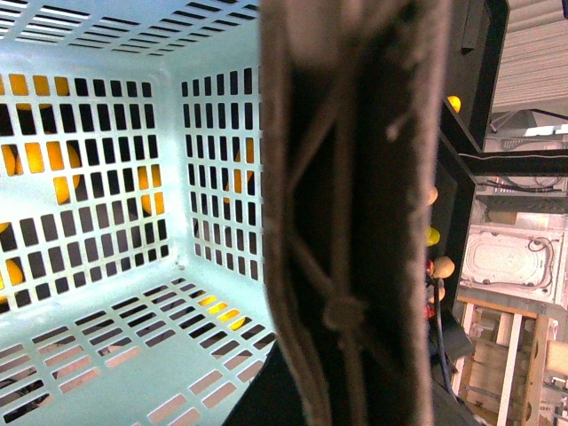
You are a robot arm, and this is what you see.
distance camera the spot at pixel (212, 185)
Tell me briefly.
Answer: Maybe 28.9 cm.
